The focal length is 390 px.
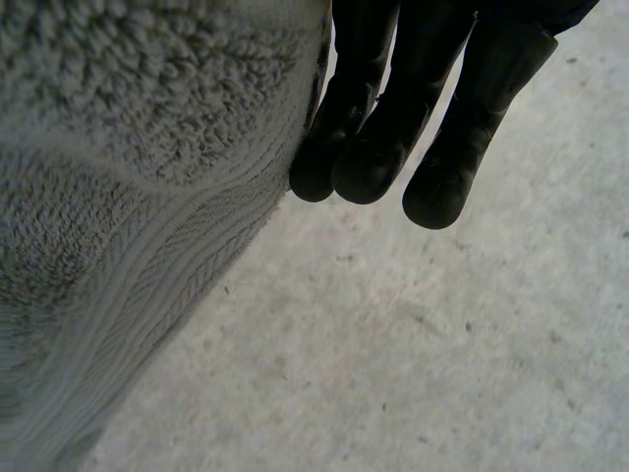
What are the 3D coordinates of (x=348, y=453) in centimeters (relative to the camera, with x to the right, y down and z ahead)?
(4.6, 27.1, 47.2)

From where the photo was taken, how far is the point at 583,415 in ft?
1.52

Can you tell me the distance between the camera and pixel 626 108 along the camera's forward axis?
1.995ft

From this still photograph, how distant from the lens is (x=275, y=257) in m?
0.57

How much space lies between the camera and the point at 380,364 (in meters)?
0.51

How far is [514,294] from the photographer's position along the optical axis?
1.711ft

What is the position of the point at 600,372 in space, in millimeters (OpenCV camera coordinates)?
(362, 175, 480)

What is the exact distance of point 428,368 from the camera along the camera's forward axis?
0.50 metres

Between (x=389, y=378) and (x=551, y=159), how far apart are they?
41.0cm

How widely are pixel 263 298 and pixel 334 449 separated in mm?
213

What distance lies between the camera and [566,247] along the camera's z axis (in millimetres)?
538

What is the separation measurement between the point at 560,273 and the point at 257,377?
1.428 feet

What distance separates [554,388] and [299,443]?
0.33 meters

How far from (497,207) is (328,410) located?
1.218 feet

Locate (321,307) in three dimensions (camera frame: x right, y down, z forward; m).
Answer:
(0.015, 0.103, 0.538)

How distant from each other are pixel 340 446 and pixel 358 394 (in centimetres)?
6.5

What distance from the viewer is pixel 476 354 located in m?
0.50

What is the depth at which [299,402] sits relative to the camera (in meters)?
0.50
